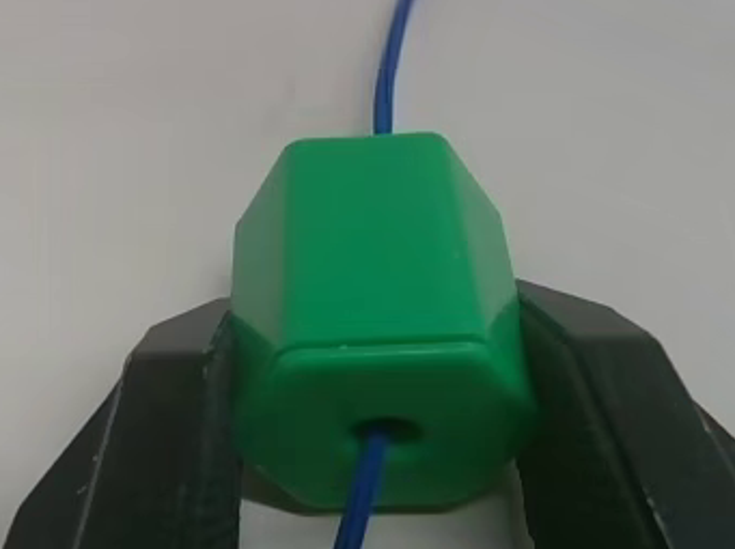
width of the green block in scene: 1 inch
